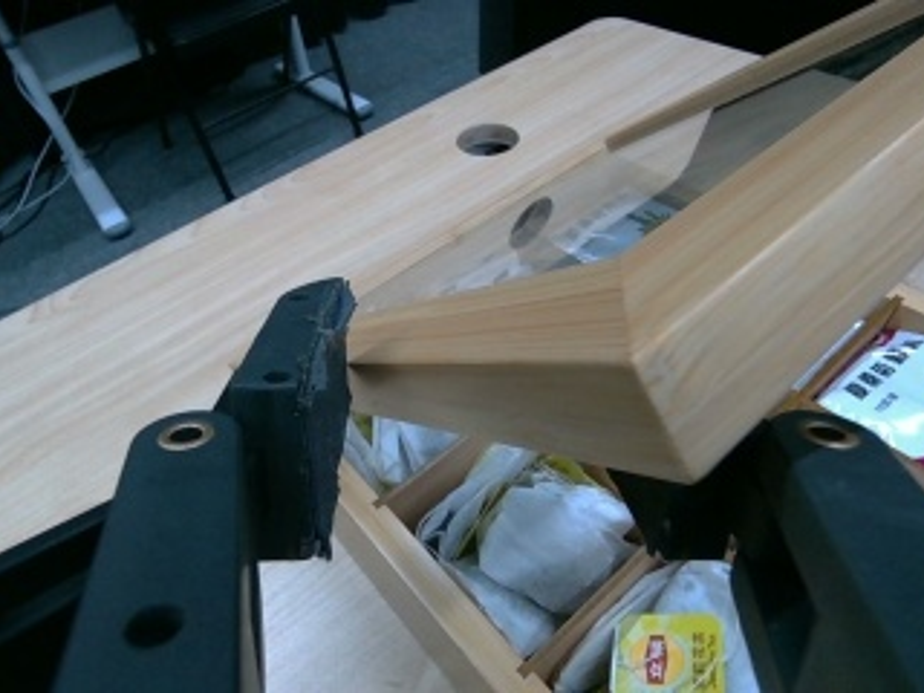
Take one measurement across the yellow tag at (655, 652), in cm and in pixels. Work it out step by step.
Real size ≈ 3.0 cm
Edge pixels: (613, 652), (720, 652)
Size in the image = 720 − 613 = 107 px
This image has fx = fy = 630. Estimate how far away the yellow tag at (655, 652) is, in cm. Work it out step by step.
Distance = focal length × real size ÷ size in the image = 630 × 3.0 ÷ 107 = 17.7 cm
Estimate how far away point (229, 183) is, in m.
1.77
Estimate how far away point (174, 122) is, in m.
2.04
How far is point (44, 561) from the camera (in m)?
0.07
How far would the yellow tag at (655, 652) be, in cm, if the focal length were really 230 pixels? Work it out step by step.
Distance = focal length × real size ÷ size in the image = 230 × 3.0 ÷ 107 = 6.4 cm
